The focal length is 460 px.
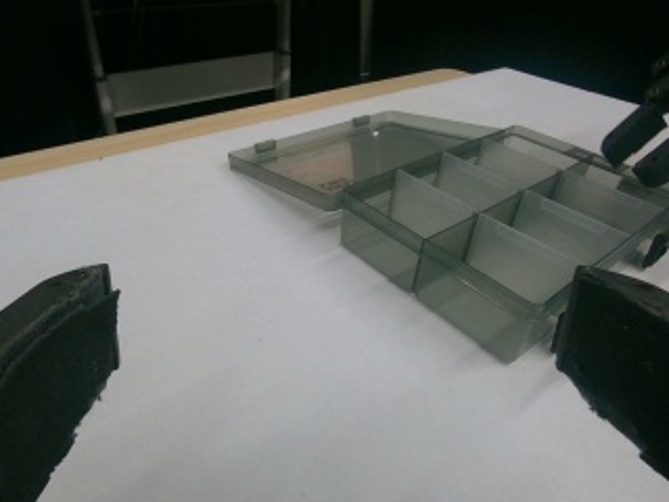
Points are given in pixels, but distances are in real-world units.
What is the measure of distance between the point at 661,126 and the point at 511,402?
0.749ft

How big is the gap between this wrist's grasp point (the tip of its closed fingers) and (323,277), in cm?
16.9

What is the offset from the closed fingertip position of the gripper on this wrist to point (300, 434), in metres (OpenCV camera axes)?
(-0.015, 0.072, 0.081)

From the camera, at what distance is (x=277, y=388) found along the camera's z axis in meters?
0.214

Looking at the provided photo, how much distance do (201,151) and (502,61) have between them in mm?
1075

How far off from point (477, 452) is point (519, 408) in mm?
34

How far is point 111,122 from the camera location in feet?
4.875

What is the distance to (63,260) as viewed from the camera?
0.280m

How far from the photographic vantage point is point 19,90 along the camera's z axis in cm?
128.7

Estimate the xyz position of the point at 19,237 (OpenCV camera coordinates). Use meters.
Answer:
(-0.218, -0.009, 0.295)

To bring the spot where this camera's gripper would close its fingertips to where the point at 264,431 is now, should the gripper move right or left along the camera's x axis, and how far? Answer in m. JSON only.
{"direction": "left", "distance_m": 0.031}

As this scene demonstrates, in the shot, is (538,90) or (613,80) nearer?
(538,90)

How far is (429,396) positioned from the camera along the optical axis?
0.217 meters

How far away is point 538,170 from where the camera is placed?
33.6 centimetres

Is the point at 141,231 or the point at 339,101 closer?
the point at 141,231

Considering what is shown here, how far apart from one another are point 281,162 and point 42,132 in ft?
4.431

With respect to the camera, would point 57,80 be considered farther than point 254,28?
No

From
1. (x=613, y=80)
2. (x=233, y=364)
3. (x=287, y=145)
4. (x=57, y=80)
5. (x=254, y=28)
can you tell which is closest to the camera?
(x=233, y=364)

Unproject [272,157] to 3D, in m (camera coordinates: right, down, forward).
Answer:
(-0.055, -0.082, 0.397)

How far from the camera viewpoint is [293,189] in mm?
336

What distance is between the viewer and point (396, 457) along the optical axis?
0.190 metres

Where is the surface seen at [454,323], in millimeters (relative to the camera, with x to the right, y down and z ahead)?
(65, 40, 255)

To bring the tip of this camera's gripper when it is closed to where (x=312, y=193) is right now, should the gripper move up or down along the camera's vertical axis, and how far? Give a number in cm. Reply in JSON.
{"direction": "up", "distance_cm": 4.8}

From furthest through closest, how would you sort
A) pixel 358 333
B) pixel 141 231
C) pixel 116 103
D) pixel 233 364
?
pixel 116 103
pixel 141 231
pixel 358 333
pixel 233 364

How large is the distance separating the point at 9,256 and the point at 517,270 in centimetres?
31.5

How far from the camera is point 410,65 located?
1.536 metres

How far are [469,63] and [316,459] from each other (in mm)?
1361
